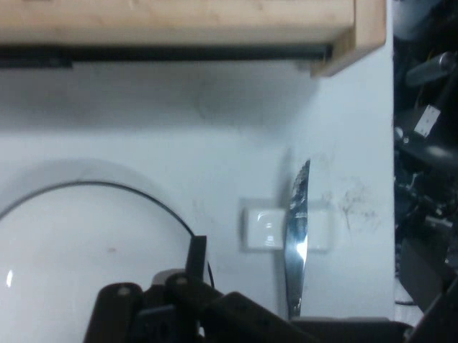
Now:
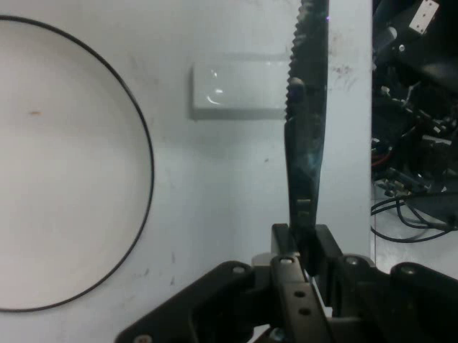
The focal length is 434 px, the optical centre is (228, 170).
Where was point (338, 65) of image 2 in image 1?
[366, 210]
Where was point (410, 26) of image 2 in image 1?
[415, 130]
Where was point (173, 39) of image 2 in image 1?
[229, 188]
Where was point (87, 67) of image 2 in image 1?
[158, 212]
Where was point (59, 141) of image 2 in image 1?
[131, 272]
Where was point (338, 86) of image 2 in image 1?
[366, 228]
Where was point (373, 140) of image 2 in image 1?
hidden
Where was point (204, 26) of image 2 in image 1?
[255, 178]
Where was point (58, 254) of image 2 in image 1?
out of view
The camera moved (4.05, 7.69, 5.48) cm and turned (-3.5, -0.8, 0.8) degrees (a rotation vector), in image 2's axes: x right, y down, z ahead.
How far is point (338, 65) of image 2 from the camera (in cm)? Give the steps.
Match in image 1: (366, 210)
Lens distortion: small
With the camera's turn undone = (366, 210) rotated by (3.5, 0.8, -0.8) degrees = (373, 182)
Shift in y = 182 − 65 = 117 px
Pixels from centre = 182 − 170 = 12 px
Depth = (focal length × move down − pixels from centre × move ahead) ÷ shift = (434 × 7.69 − 12 × 5.48) ÷ 117 = (3337.46 − 65.76) ÷ 117 = 3271.7 ÷ 117 = 28.0 cm
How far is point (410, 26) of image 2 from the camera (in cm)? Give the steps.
Match in image 1: (415, 130)
Lens distortion: small
With the camera's turn undone = (415, 130) rotated by (3.5, 0.8, -0.8) degrees = (423, 100)
Shift in y = 100 − 26 = 74 px
Pixels from centre = 100 − 170 = -70 px
Depth = (focal length × move down − pixels from centre × move ahead) ÷ shift = (434 × 7.69 − (-70) × 5.48) ÷ 74 = (3337.46 − (-383.6)) ÷ 74 = 3721.06 ÷ 74 = 50.3 cm
